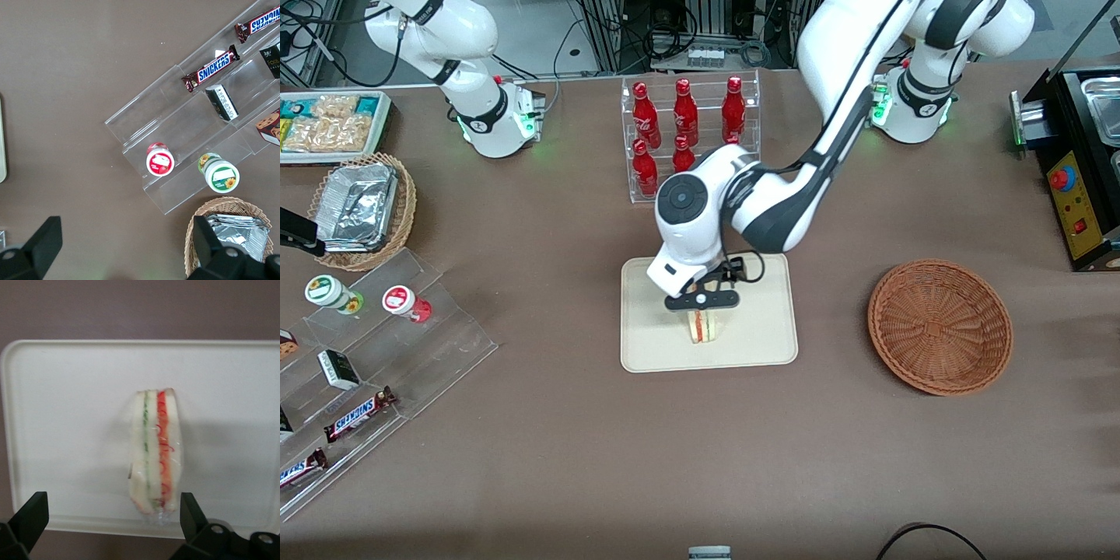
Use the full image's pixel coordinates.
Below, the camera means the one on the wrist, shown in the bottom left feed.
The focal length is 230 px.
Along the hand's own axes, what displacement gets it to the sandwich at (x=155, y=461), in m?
right 0.035 m, up 0.002 m, forward 0.069 m

